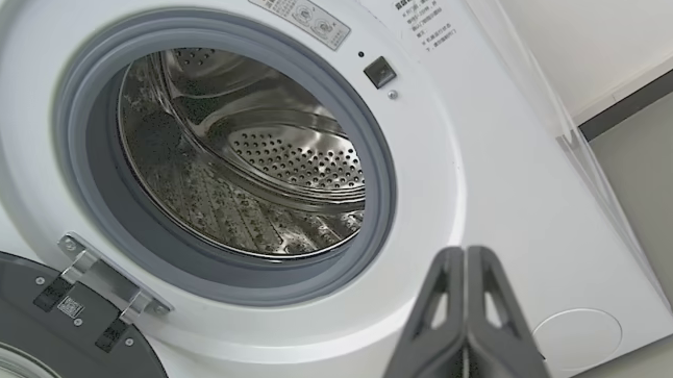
Depth estimate for the surface at <165, 33>, please. Answer in mm. No need to be exact. Reply in plain English. Answer: From the lens, the surface at <165, 33> is about 494mm away.
Quick one: depth of the surface at <454, 149> (mm)? No need to be exact. Reply in plain English. Answer: The image puts the surface at <454, 149> at a depth of 482mm.
The surface at <327, 189> — depth (mm)? No need to be exact. Reply in plain English. Answer: The surface at <327, 189> has a depth from the camera of 990mm.
Tell me the distance from the viewpoint to the surface at <509, 184>. Answer in mm. No need to be exact. Reply in plain English. Answer: From the viewpoint of this photo, the surface at <509, 184> is 478mm away.
Which is farther from the spot the photo was taken from, the surface at <656, 73> or the surface at <154, 338>? Reply in plain English. Answer: Of the surface at <656, 73> and the surface at <154, 338>, the one farther from the camera is the surface at <656, 73>.
distance camera the surface at <114, 26>
Answer in mm. No need to be exact. Reply in plain English. Answer: Measured from the camera, the surface at <114, 26> is 506mm away.
Tell me how far it is between the surface at <454, 149> and the surface at <154, 338>. Answer in mm. No need to be exact. Reply in plain English. Answer: Taking depth into account, the surface at <454, 149> and the surface at <154, 338> are 454mm apart.
